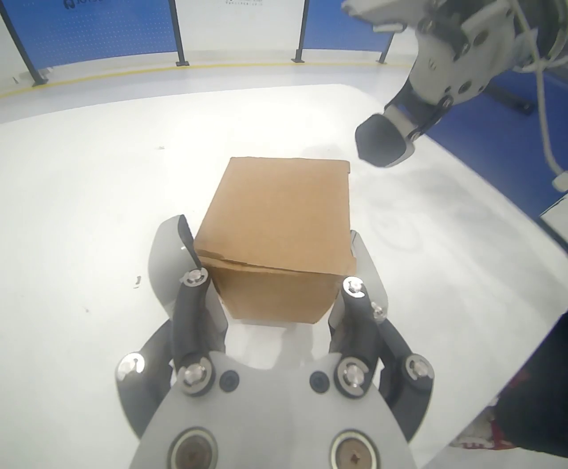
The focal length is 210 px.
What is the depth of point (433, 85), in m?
0.158
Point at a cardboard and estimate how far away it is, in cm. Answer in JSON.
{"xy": [273, 240], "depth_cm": 10.6}
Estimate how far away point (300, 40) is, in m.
2.500
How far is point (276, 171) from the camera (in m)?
0.135
